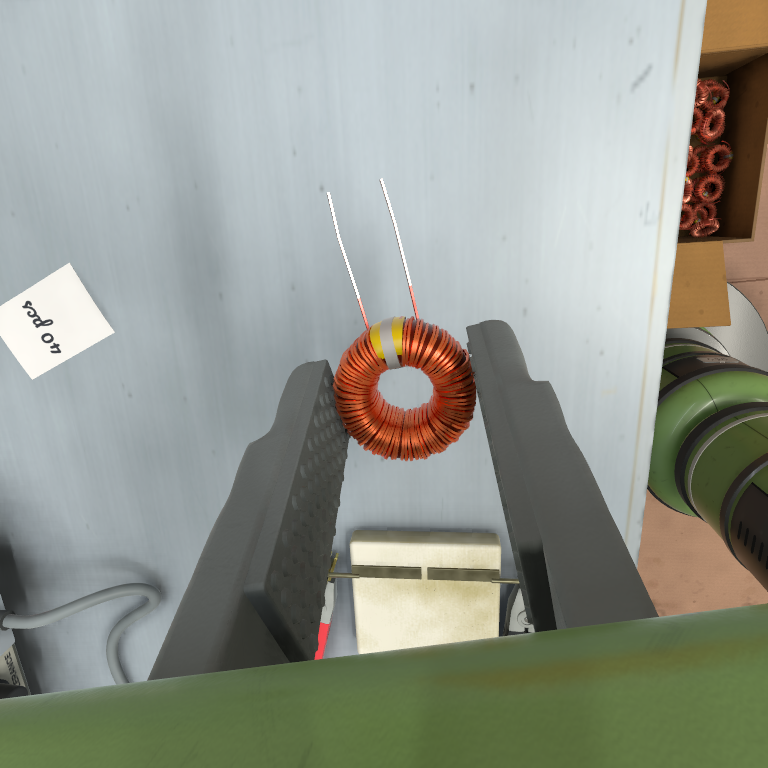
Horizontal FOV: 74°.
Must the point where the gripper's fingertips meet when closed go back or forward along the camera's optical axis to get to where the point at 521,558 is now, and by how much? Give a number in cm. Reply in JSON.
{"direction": "back", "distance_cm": 7.7}

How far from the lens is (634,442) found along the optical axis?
0.25m

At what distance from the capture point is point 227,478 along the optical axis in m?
0.28

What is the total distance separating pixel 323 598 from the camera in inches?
3.68

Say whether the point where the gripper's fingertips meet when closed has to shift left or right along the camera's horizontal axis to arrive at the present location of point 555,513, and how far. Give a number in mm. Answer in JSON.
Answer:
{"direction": "right", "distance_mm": 17}

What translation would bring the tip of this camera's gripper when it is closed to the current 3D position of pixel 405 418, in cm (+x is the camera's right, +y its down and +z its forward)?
(-0.1, 1.7, -1.3)

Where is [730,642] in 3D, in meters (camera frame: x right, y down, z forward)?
(0.027, 0.020, 0.039)

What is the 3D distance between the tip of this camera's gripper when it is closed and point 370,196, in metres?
0.12

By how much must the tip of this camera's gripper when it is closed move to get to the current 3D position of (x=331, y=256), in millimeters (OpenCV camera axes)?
(-31, -53, 96)

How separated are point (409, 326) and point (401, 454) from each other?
0.105ft

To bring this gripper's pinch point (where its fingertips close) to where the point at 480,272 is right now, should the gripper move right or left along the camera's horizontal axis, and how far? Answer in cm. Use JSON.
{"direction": "right", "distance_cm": 3.9}

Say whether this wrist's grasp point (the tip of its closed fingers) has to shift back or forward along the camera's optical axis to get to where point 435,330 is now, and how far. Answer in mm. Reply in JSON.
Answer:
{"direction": "back", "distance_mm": 23}

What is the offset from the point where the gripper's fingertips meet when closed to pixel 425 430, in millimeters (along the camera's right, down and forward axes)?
(4, 20, -21)

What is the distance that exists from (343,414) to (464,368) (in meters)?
0.03

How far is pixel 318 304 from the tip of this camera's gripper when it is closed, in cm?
11.5

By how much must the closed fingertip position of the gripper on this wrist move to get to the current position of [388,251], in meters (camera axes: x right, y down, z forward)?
(-0.004, -0.054, 0.092)

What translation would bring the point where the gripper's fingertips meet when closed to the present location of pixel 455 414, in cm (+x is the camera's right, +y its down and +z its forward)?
(1.1, 1.6, -2.4)

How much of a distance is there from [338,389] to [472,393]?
33 mm

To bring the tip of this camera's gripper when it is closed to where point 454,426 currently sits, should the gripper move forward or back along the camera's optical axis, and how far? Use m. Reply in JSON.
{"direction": "back", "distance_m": 0.023}

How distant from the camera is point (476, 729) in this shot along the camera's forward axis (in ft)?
0.13
